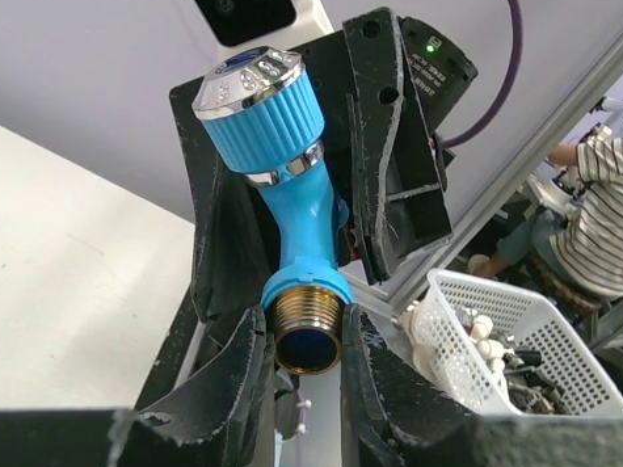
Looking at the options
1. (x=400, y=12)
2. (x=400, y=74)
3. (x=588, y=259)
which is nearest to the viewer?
(x=400, y=74)

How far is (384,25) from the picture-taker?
20.9 cm

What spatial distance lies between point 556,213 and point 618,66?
150.8cm

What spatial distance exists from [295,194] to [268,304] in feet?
0.128

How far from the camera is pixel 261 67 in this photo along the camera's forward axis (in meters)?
0.152

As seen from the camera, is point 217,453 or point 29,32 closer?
point 217,453

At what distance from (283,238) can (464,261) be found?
7.989ft

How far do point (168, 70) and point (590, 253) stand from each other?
5.608ft

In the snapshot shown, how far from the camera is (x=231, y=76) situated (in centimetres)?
15.2

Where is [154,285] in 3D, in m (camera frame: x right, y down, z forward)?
(-0.189, 0.063, 0.620)

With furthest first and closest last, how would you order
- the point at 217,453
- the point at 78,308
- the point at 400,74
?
the point at 78,308 > the point at 400,74 > the point at 217,453

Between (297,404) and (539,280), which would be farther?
(539,280)

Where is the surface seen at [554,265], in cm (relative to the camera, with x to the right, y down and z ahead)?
(96.1, 12.7, 201.1)

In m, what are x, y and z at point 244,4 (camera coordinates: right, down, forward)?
(-0.030, -0.103, 0.237)

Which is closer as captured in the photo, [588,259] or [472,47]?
[472,47]

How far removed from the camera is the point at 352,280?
0.846 metres

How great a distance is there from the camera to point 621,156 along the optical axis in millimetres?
1710

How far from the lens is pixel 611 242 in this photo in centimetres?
178.0

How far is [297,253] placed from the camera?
163 mm

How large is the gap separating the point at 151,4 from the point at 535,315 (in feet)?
2.676

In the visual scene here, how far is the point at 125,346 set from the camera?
21.00 inches

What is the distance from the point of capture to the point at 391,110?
19.6cm

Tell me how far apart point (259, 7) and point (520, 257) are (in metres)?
2.184
